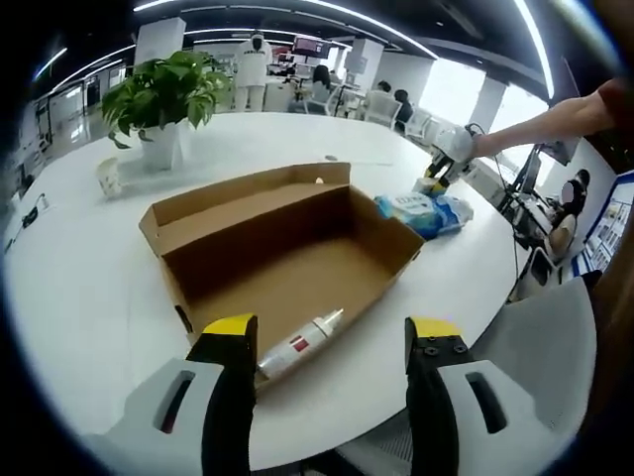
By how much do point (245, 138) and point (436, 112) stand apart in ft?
19.297

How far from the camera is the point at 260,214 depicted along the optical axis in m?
0.241

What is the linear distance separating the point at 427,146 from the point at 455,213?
413.8cm

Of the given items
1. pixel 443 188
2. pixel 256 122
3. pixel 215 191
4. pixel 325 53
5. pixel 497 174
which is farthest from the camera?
pixel 325 53

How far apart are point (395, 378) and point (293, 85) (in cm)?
349.7

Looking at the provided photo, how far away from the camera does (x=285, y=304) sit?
253 millimetres

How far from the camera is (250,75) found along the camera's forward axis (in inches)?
77.69

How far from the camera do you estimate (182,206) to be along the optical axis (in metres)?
0.289

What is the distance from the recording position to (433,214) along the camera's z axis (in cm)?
39.0

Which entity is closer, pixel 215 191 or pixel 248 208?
pixel 248 208

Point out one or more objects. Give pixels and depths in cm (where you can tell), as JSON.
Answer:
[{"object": "potted plant", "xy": [158, 99]}, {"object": "open shoe box", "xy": [282, 260], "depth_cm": 30.5}, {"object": "white tube", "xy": [299, 345], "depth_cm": 19.5}, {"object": "round white table", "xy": [79, 288]}]

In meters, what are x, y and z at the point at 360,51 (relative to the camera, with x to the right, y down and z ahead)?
(1.036, -5.494, 4.655)

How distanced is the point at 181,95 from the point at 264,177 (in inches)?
11.32

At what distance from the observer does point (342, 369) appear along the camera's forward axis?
0.209 m

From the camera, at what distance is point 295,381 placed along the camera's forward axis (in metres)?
0.188

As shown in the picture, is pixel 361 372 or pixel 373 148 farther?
pixel 373 148

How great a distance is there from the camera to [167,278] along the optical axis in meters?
0.150

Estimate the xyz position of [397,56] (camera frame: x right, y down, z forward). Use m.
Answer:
(2.255, -5.493, 4.649)
